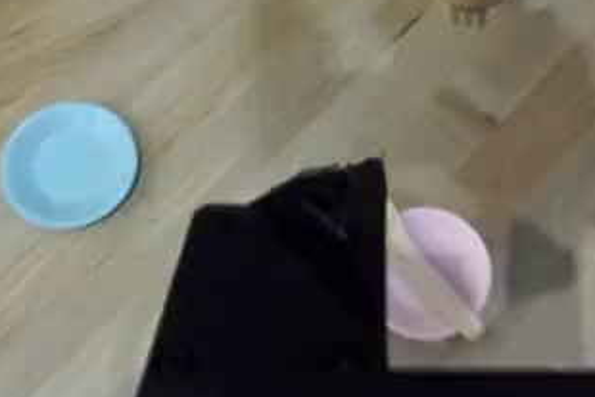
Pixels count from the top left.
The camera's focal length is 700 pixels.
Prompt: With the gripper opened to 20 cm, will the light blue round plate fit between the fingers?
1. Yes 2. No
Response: 1

